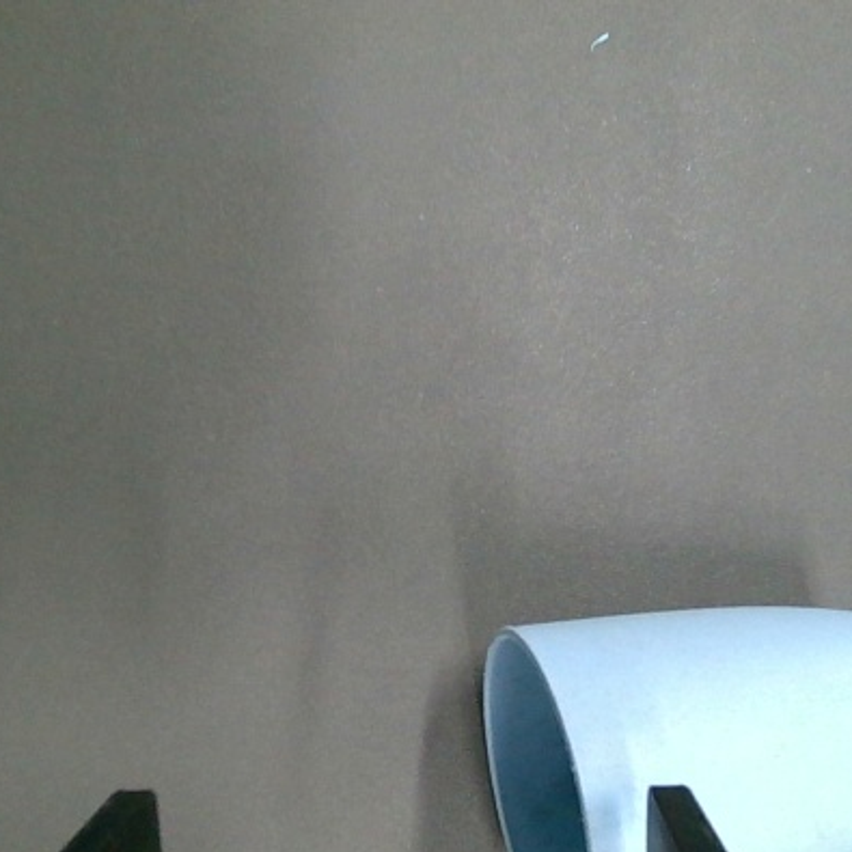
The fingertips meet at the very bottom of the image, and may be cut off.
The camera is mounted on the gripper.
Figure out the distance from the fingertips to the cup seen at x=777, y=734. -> Looks like 0.081 m.
